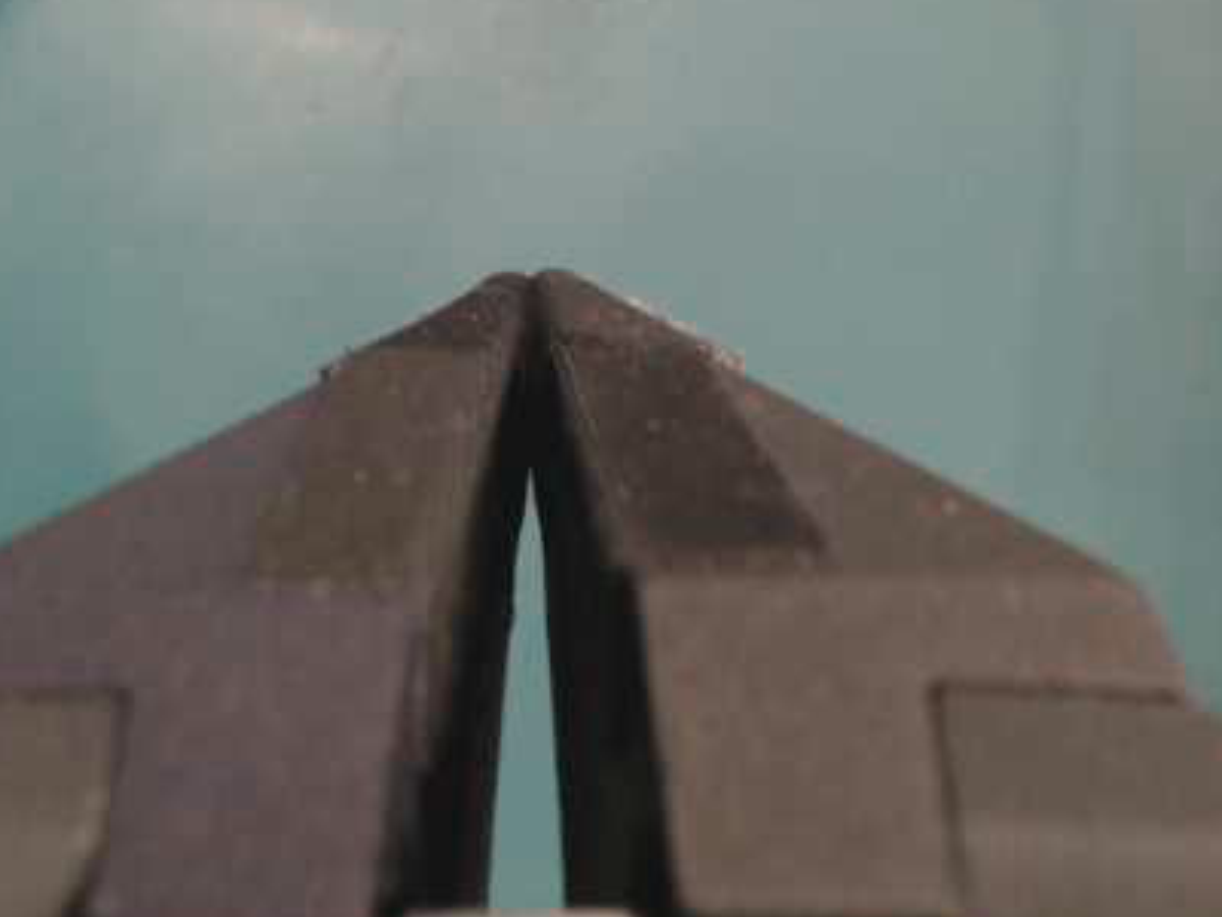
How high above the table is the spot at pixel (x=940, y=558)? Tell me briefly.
Its height is 193 millimetres.
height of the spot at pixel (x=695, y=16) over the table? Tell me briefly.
Its height is 0 millimetres.
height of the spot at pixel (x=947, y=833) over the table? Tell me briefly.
Its height is 201 millimetres.
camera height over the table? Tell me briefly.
The camera is at 258 millimetres.
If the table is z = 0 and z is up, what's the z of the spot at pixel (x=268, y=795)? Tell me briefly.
It's 199 millimetres up.
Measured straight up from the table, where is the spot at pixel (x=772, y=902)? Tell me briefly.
Its height is 202 millimetres.
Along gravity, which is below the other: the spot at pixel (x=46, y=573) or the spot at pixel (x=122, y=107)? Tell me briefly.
The spot at pixel (x=122, y=107) is lower.
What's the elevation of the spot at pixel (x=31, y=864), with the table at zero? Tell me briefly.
Its height is 200 millimetres.
